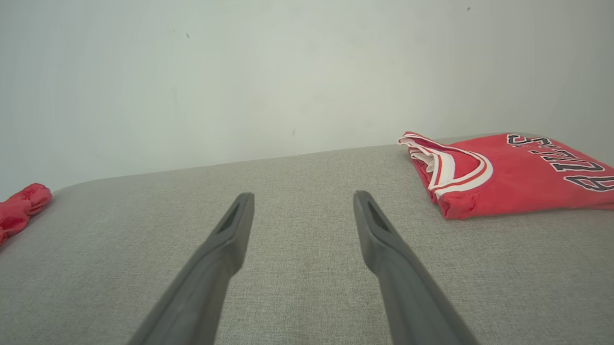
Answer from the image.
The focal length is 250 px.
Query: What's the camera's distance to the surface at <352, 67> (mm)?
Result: 543
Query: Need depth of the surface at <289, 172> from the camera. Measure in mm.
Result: 394
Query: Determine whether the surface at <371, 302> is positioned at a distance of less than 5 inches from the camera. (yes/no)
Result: No.
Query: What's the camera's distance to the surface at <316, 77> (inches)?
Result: 22
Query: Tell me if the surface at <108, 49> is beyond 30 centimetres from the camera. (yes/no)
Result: Yes.
